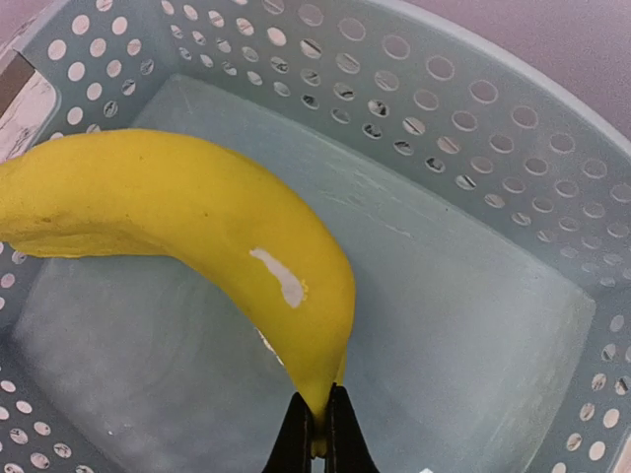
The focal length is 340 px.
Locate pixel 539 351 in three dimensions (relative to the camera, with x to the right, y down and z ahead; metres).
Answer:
(0.113, 0.057, 0.132)

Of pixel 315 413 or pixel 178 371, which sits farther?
pixel 178 371

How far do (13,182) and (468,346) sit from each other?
190 mm

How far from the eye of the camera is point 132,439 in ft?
0.420

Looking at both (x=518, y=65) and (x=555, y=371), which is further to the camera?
(x=555, y=371)

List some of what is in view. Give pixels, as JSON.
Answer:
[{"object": "basket", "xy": [473, 128]}, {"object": "banana", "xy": [197, 217]}]

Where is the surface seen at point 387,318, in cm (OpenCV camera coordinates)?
(3.4, 3.6, 14.0)

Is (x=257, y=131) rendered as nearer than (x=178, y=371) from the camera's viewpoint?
No

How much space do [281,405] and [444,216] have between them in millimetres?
113

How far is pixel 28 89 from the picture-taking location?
0.188 m

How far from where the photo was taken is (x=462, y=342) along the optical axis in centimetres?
13.6

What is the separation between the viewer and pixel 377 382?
0.438 feet

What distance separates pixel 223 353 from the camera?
0.457ft

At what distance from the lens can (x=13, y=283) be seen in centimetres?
14.3

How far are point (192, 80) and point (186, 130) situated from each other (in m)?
0.038

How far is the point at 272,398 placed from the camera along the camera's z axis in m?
0.134

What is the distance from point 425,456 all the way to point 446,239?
0.330 feet

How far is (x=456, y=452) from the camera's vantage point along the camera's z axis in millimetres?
123
